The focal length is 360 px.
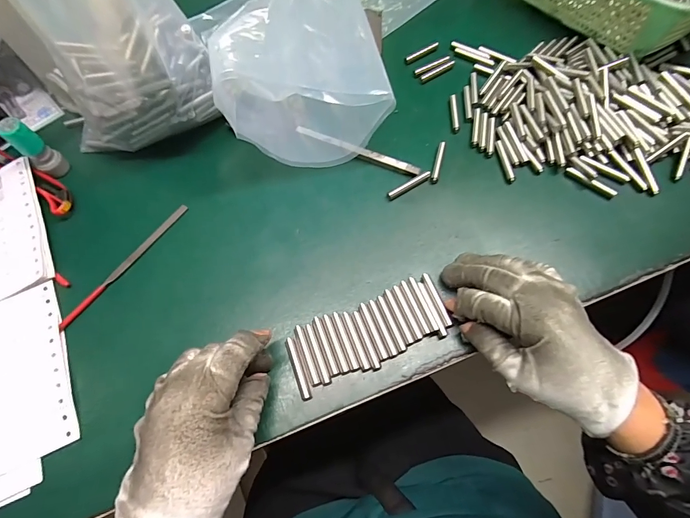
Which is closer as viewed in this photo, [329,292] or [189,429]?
[189,429]

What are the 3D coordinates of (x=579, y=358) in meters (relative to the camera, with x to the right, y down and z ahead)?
(0.150, 0.063, 0.226)

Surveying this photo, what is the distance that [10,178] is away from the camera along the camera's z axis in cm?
34.8

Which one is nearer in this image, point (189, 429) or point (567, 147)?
point (189, 429)

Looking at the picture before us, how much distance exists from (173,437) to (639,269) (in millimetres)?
383

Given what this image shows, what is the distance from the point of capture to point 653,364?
0.62m

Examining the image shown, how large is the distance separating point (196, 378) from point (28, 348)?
0.18m

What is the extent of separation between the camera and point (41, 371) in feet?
0.90

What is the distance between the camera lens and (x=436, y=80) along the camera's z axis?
0.41 m

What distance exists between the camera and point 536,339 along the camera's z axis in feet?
0.76

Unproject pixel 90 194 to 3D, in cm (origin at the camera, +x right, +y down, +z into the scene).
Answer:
(-26.3, -6.6, 36.6)

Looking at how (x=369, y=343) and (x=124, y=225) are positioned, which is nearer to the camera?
(x=369, y=343)

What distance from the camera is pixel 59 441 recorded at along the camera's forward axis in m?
0.26

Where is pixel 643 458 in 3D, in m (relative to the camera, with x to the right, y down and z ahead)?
(0.189, 0.127, 0.225)

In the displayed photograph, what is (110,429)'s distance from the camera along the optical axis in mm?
269

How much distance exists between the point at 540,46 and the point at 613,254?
0.872 ft

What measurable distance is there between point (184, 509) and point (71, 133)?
39.9 centimetres

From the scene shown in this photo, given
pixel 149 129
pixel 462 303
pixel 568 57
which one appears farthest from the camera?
pixel 568 57

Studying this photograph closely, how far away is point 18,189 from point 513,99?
511 millimetres

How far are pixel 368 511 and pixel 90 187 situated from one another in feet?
1.43

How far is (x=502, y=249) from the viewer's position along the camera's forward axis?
1.073 feet

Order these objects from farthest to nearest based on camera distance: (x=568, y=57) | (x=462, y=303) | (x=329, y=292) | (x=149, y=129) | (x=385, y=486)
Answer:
(x=568, y=57), (x=385, y=486), (x=149, y=129), (x=329, y=292), (x=462, y=303)

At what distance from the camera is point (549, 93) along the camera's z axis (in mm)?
374
